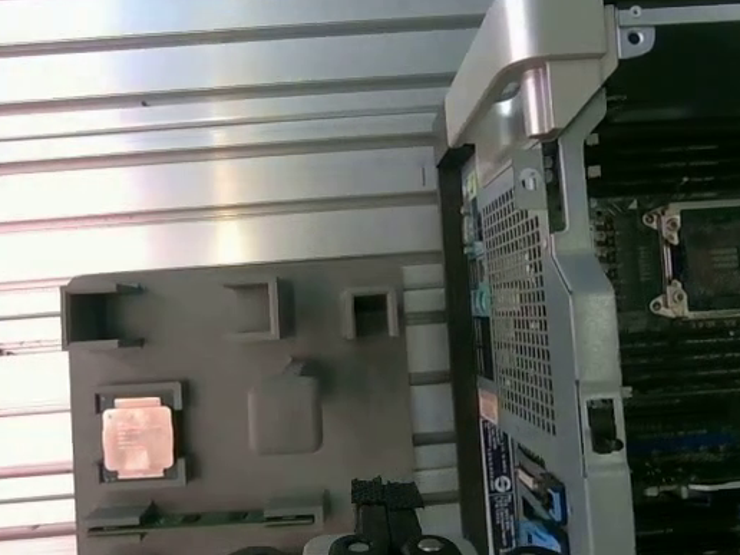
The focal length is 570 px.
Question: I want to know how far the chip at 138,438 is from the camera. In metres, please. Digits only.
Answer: 0.339

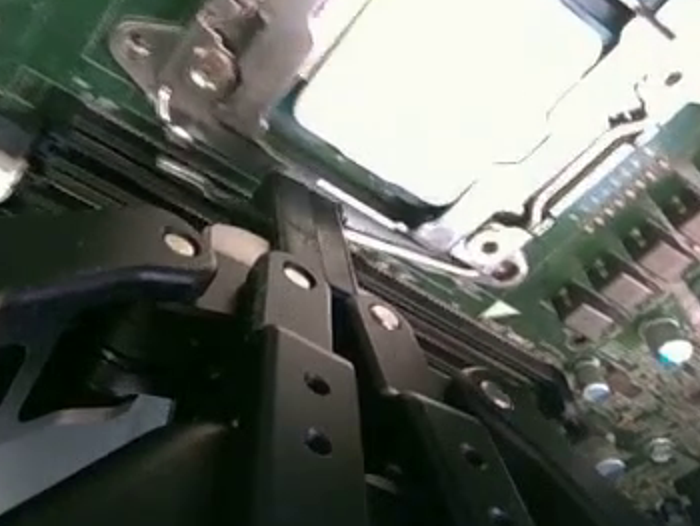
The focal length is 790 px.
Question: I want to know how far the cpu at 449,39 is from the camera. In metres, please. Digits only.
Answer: 0.141

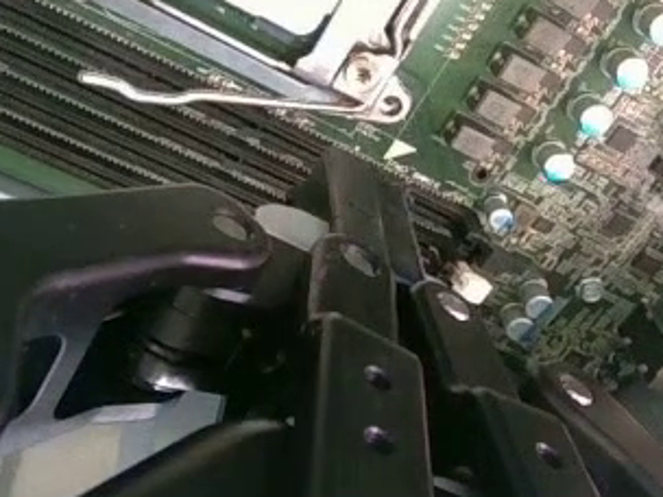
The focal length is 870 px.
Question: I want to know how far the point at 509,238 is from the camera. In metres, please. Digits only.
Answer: 0.246

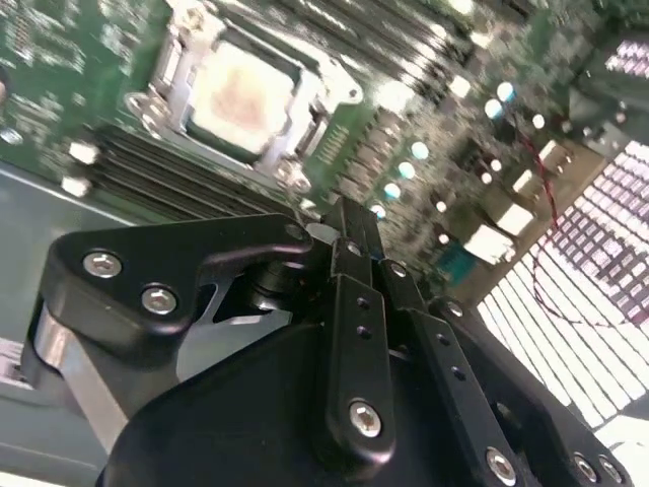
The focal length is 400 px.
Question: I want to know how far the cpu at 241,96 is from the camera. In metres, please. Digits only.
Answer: 0.197

